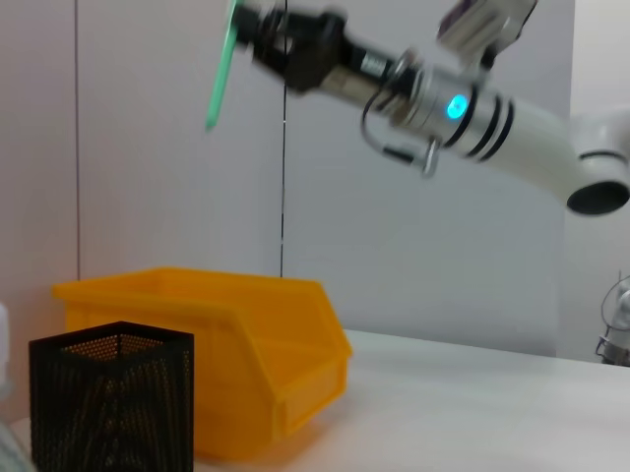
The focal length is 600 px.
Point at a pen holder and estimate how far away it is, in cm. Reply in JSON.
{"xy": [108, 398], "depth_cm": 33.3}
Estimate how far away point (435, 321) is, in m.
0.846
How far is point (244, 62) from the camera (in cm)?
81.5
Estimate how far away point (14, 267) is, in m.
0.513
